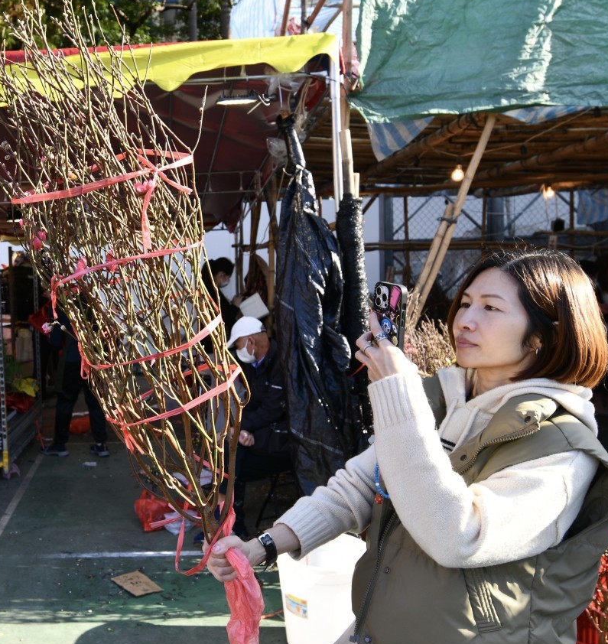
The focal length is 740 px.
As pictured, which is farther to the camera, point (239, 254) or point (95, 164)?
point (239, 254)

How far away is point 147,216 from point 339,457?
246 cm

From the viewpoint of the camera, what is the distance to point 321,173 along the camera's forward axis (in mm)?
8808

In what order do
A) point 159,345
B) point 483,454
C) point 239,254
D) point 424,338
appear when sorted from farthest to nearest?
point 239,254 > point 424,338 > point 159,345 > point 483,454

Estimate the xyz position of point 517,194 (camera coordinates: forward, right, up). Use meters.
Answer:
(11.36, 3.29, 1.96)

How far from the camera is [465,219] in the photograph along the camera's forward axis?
43.7 feet

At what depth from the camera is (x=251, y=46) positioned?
12.7ft

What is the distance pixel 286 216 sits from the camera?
13.3ft

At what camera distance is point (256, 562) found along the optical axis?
1.66 m

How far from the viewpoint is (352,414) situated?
12.8ft

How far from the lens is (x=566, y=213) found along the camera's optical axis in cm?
1268

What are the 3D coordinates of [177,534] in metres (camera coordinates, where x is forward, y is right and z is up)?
(4.80, -0.82, -1.37)

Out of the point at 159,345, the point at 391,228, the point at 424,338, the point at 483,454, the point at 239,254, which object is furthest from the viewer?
the point at 391,228

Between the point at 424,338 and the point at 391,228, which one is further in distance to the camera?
the point at 391,228

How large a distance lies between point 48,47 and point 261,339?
2778 millimetres

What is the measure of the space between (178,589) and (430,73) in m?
3.20

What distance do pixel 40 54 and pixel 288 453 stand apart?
2.93 metres

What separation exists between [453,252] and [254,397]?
8.20 m

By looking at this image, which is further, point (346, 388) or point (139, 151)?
point (346, 388)

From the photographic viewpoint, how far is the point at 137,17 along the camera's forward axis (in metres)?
13.9

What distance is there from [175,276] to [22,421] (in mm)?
5350

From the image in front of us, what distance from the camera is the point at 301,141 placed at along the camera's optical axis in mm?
4750

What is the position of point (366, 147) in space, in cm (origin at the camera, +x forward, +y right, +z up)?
(697, 59, 165)
